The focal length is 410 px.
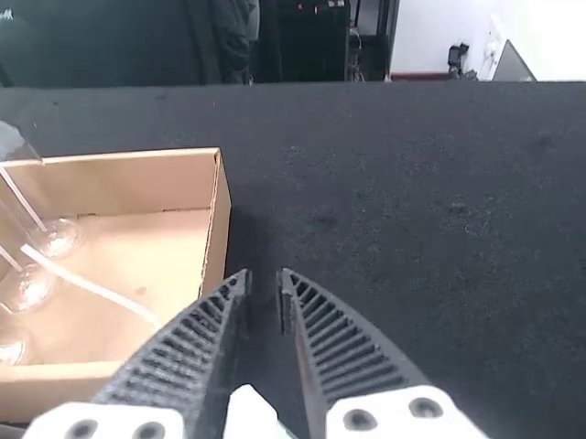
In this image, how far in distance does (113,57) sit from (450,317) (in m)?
0.585

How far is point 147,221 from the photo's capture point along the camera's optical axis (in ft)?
0.905

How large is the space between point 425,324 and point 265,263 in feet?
0.314

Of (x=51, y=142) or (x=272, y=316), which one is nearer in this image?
(x=272, y=316)

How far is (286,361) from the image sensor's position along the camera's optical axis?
0.212 metres

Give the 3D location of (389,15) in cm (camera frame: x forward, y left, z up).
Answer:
(135.7, -33.3, 65.2)

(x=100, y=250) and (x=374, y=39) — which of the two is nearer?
(x=100, y=250)

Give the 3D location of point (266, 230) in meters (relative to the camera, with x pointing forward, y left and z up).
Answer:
(0.268, 0.013, -0.010)

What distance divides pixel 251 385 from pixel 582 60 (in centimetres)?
71.4

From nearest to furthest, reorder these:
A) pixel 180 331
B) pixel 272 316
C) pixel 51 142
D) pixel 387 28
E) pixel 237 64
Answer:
pixel 180 331, pixel 272 316, pixel 51 142, pixel 237 64, pixel 387 28

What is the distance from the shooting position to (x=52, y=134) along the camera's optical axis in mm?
348

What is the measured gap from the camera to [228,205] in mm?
271

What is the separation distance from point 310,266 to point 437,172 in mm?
119

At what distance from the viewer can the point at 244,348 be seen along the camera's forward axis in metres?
0.218

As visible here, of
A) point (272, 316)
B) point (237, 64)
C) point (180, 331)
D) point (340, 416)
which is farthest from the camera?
point (237, 64)

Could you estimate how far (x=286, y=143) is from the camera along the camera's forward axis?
32.2cm

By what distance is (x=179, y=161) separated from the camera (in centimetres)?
26.1

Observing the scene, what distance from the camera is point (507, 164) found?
0.294 m

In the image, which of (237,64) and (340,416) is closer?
(340,416)

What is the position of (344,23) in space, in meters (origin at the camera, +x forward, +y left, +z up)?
(1.311, -0.181, 0.604)

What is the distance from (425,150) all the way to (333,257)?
11.9 centimetres

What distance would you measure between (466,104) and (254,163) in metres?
0.181

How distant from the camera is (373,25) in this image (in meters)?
1.502
